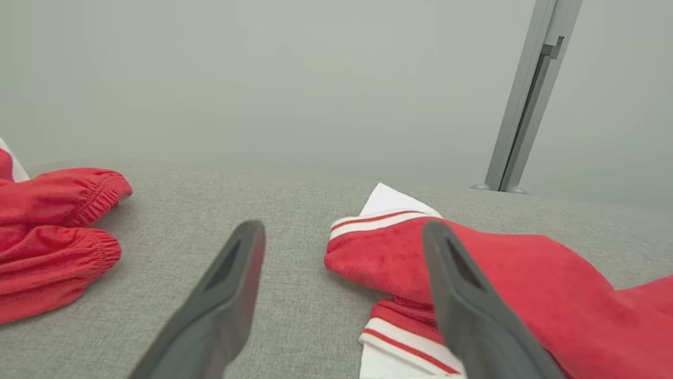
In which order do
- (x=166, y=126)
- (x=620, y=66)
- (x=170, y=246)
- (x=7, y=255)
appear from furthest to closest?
(x=166, y=126), (x=620, y=66), (x=170, y=246), (x=7, y=255)

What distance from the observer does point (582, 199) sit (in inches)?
28.73

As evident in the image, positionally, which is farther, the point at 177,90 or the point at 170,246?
the point at 177,90

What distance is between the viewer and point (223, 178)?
0.42 metres

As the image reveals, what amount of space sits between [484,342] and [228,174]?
38.4 cm

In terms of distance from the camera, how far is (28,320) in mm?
232

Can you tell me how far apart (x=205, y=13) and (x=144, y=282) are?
1.661ft

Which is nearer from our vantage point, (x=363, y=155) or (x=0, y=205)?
(x=0, y=205)

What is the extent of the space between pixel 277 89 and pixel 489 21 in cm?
34.3

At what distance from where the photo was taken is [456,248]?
3.56 inches

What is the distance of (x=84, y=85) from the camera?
0.71 metres

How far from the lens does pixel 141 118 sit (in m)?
0.73

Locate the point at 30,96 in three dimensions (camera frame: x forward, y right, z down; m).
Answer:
(0.727, -0.526, -0.159)

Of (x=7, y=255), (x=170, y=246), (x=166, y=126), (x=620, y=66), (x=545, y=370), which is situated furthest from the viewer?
(x=166, y=126)

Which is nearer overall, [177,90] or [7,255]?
[7,255]

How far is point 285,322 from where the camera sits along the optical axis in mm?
238

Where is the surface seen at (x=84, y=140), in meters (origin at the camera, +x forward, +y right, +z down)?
(0.758, -0.451, -0.086)

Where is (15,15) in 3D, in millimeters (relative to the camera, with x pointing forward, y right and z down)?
(667, -506, -274)

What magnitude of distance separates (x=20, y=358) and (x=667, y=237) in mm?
500

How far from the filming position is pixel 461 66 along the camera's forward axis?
64.7 centimetres

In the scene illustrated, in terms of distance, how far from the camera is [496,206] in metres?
0.40

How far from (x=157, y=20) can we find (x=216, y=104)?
15.0cm

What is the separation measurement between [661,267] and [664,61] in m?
0.47
